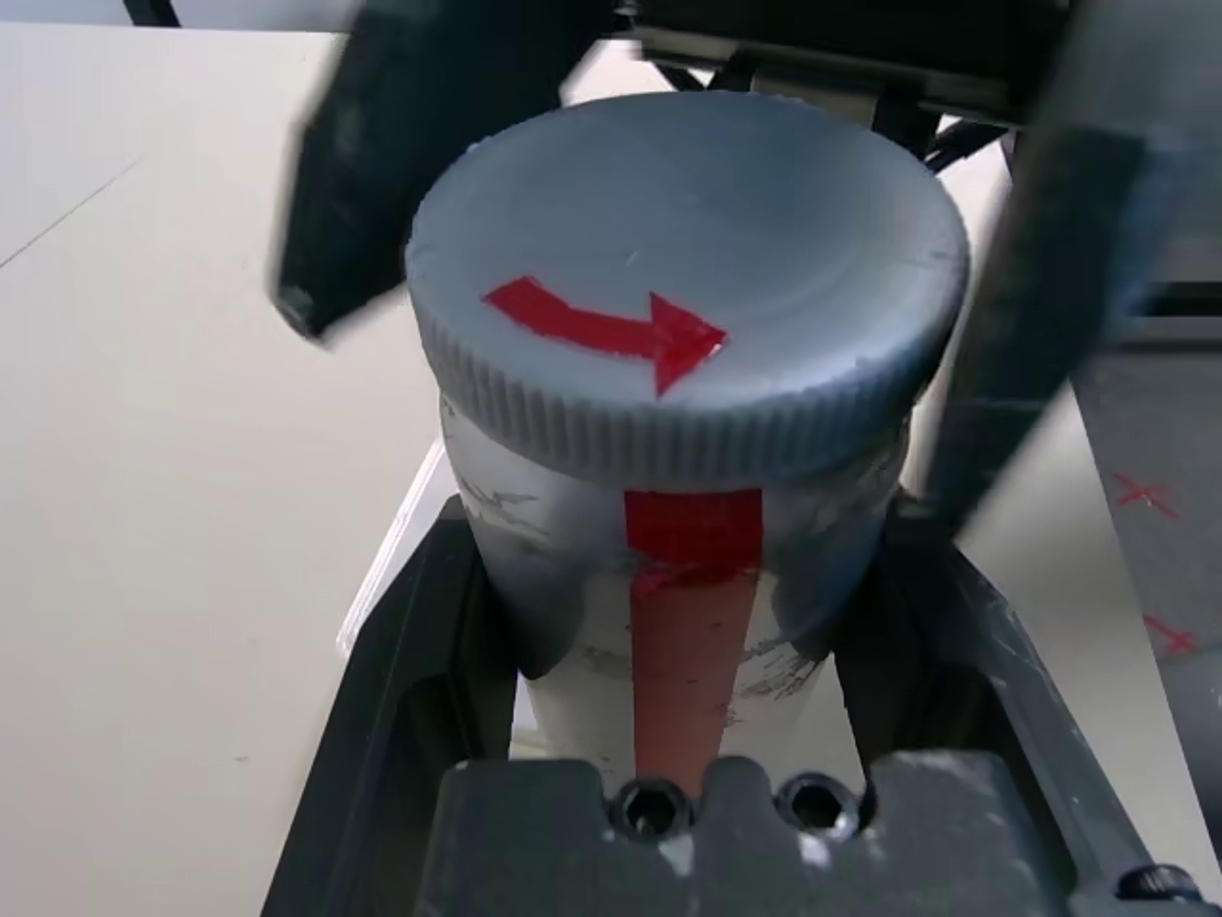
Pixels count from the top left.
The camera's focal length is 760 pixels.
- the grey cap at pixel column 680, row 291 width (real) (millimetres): 50
